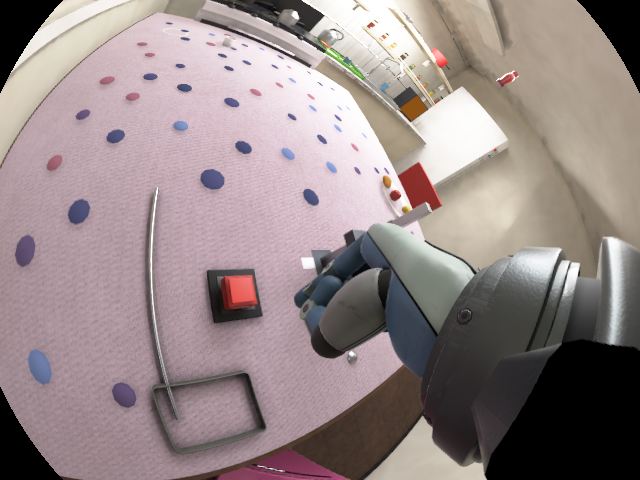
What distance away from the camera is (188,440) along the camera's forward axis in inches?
7.52

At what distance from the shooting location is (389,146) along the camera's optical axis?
2.884m

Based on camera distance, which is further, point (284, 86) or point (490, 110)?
point (490, 110)

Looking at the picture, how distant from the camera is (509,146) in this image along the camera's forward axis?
2111 millimetres

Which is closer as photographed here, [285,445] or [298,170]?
[285,445]

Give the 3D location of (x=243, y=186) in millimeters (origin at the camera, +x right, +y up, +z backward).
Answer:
(-191, 134, -496)

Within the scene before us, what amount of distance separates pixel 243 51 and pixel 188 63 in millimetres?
489

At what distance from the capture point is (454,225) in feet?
9.550

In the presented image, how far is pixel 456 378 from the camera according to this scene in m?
0.028

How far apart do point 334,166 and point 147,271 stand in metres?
0.732

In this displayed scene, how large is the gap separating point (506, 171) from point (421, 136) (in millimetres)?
1493

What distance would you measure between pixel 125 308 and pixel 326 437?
1464 mm

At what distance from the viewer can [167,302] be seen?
289 mm

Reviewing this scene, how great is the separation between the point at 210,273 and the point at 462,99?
12.884 feet

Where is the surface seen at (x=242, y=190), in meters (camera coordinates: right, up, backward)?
(-0.191, 0.122, -0.489)

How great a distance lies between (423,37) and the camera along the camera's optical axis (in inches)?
75.06

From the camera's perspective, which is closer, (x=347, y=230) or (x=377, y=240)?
(x=377, y=240)

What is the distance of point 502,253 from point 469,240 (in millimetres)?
588

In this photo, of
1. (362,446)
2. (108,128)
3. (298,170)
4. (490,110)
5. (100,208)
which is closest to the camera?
(100,208)

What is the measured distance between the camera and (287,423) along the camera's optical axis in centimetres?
31.6

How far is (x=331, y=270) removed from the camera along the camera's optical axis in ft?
0.428

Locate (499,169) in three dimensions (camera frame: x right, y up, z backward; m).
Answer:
(2.743, 1.077, -2.294)

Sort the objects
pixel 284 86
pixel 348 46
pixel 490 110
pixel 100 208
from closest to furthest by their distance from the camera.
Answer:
1. pixel 100 208
2. pixel 284 86
3. pixel 348 46
4. pixel 490 110
